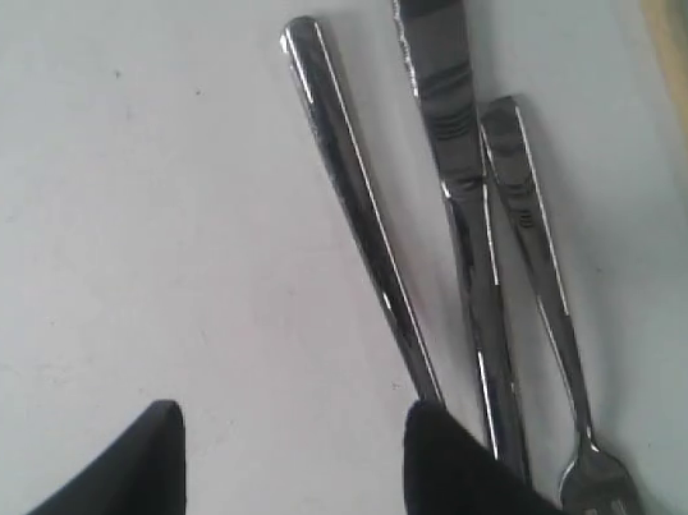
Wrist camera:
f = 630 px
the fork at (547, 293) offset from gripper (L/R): right: 2.7 inches
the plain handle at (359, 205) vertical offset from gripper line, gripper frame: up: 1.3 inches
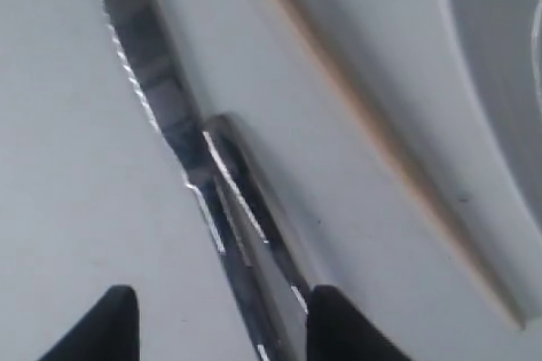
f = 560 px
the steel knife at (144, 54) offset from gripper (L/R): left: 1.0 inches
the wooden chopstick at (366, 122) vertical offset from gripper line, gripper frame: up: 0.8 inches
